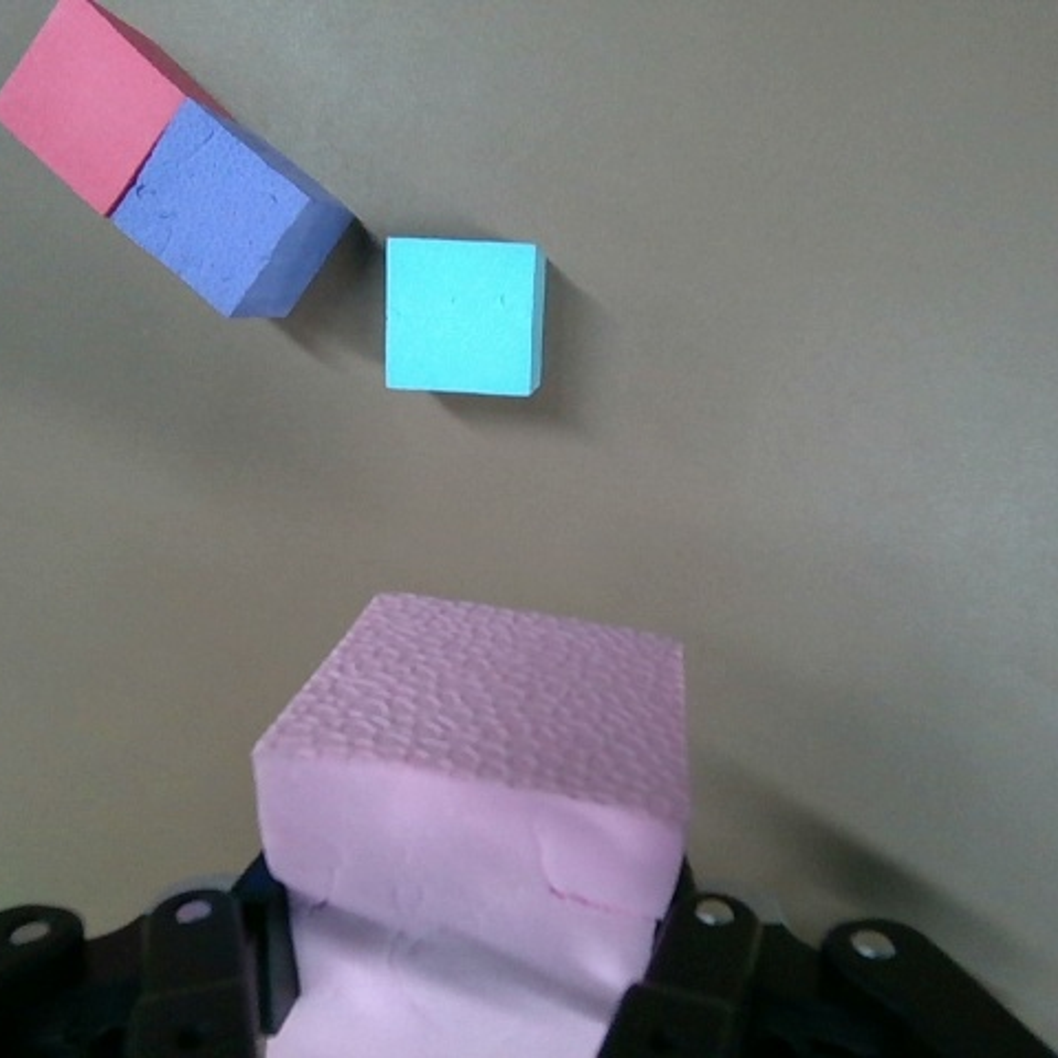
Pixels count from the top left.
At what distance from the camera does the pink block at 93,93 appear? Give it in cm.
33.1 cm.
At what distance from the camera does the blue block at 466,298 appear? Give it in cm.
33.8 cm.
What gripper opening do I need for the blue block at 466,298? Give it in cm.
6.1 cm.
